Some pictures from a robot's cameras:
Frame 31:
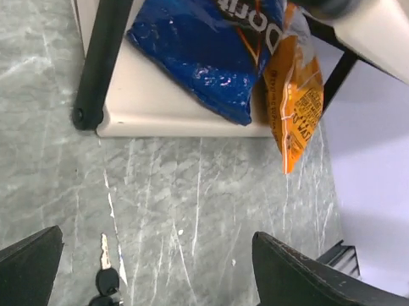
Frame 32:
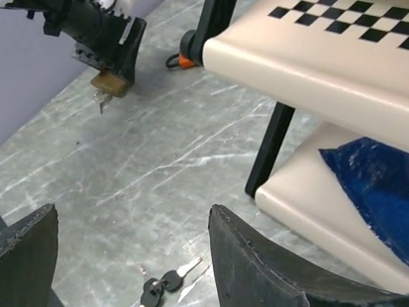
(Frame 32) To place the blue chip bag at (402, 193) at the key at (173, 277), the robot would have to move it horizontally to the left in the image.
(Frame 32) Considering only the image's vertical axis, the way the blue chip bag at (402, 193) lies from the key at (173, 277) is up.
